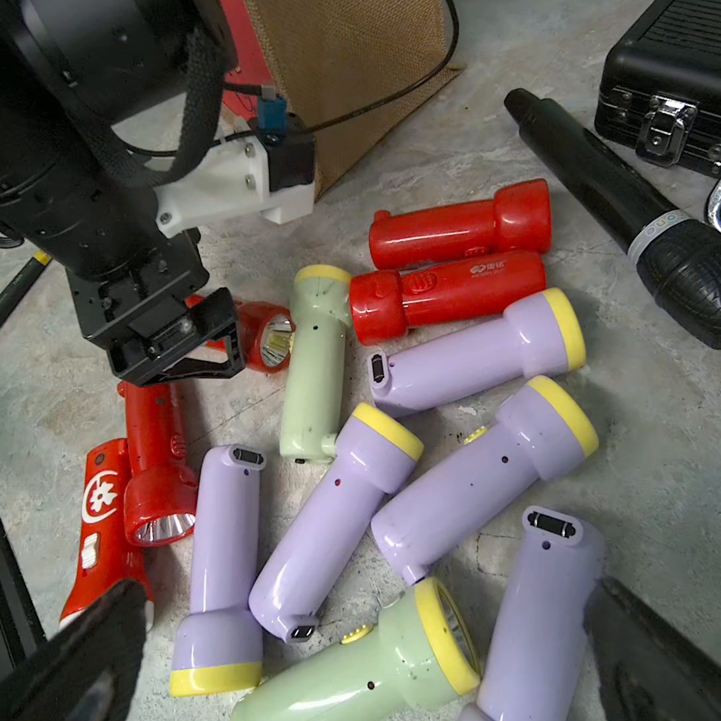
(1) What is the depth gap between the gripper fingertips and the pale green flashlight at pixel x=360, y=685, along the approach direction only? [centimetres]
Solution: 5.7 cm.
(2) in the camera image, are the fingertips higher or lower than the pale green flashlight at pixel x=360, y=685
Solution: Higher.
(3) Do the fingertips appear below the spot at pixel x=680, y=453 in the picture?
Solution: Yes.
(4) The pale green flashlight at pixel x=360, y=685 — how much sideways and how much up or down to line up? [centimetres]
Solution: Right 0.2 cm; down 13.3 cm.
